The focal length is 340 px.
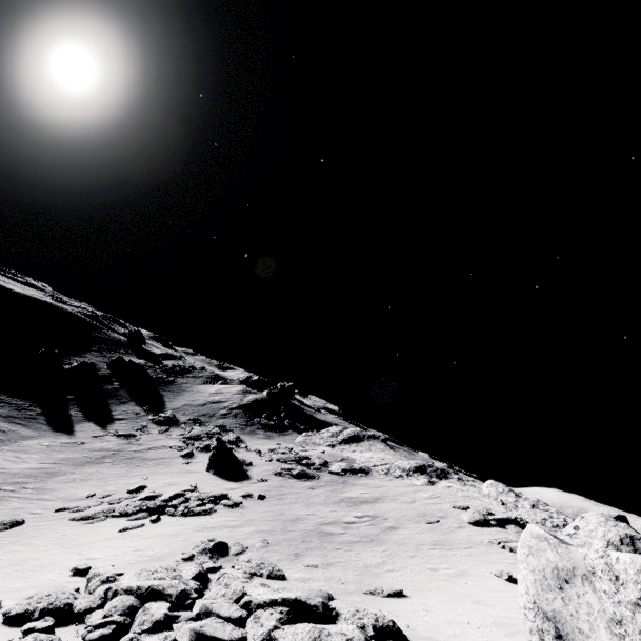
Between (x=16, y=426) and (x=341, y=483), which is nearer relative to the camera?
(x=341, y=483)

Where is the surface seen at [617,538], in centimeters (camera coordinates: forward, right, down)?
(705, 616, 458)

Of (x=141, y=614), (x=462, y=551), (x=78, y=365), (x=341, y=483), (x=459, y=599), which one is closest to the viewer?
(x=141, y=614)

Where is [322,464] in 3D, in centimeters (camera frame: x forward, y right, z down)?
(2659, 14, 1161)

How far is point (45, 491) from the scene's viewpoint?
18835 millimetres

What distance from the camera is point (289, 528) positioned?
13811 mm

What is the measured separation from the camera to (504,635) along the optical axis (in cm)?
698

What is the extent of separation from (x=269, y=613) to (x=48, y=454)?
27466 mm

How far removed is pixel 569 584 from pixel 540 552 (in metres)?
0.44

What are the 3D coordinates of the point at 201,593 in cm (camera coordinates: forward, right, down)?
(825, -295, 680)

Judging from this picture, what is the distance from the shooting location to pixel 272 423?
38.9 meters

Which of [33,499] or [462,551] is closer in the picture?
[462,551]

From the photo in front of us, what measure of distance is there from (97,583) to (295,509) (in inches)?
397

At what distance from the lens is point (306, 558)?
1111 cm

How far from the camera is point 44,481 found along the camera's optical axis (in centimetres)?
2001

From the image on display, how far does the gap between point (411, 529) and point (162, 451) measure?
22.5 metres

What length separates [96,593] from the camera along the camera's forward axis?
7667 millimetres

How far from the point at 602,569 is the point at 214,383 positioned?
52311mm

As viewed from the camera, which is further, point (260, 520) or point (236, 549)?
point (260, 520)

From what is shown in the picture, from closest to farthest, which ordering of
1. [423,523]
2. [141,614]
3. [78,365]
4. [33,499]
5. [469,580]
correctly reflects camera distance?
[141,614]
[469,580]
[423,523]
[33,499]
[78,365]

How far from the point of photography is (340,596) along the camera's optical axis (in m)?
8.65

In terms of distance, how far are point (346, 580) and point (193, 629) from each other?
5.71 m

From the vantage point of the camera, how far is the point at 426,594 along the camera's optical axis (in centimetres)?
925
